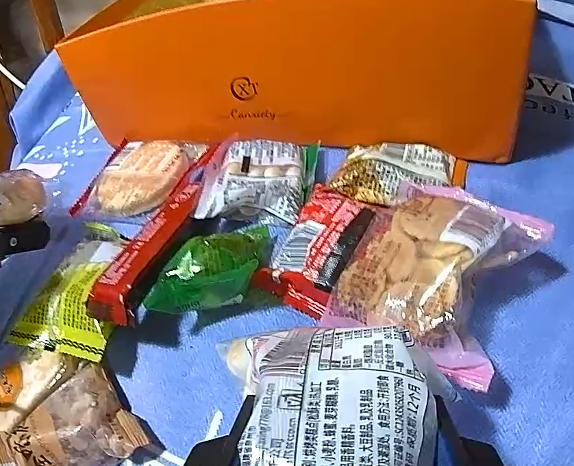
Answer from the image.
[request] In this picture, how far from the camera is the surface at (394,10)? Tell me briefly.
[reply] Relative to the camera, the surface at (394,10) sits at a depth of 196 millimeters.
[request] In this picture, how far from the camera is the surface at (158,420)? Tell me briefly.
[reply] Relative to the camera, the surface at (158,420) sits at a depth of 189 millimeters.
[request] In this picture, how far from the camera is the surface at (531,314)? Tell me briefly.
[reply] Relative to the camera, the surface at (531,314) sits at a depth of 176 millimeters.
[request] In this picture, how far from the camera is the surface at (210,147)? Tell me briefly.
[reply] Relative to the camera, the surface at (210,147) sits at a depth of 316 millimeters.
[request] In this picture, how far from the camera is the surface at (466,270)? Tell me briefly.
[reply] Relative to the camera, the surface at (466,270) sits at a depth of 159 millimeters.
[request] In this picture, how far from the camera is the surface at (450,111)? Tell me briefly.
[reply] Relative to the camera, the surface at (450,111) sits at a depth of 232 millimeters.
